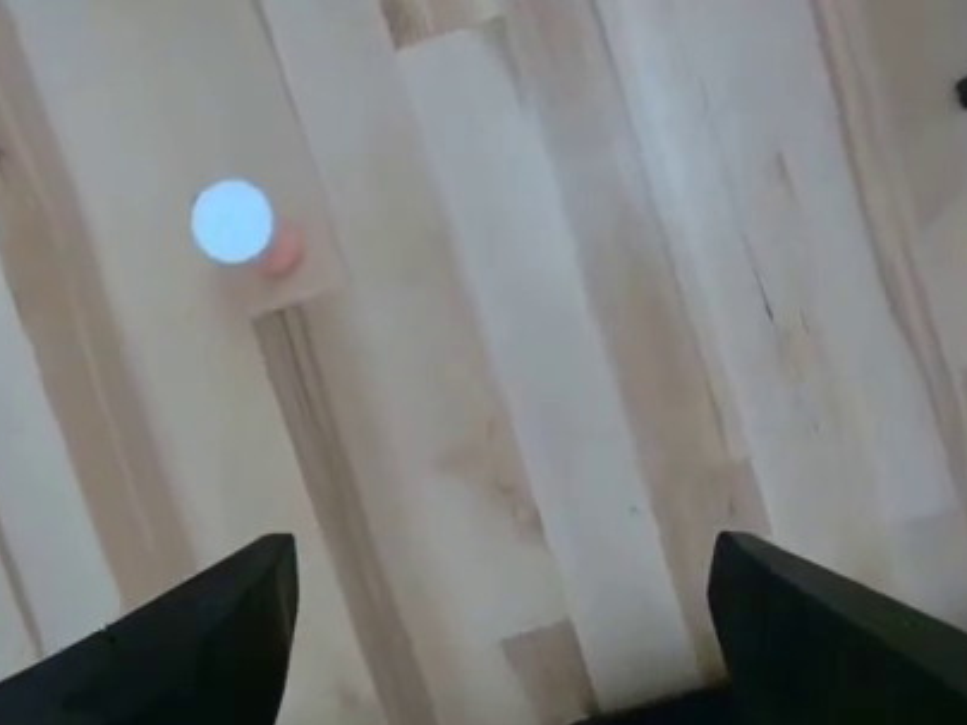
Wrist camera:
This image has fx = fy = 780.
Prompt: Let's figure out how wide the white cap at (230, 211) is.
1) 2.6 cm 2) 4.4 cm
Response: 1

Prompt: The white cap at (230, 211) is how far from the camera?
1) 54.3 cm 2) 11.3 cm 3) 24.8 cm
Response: 3

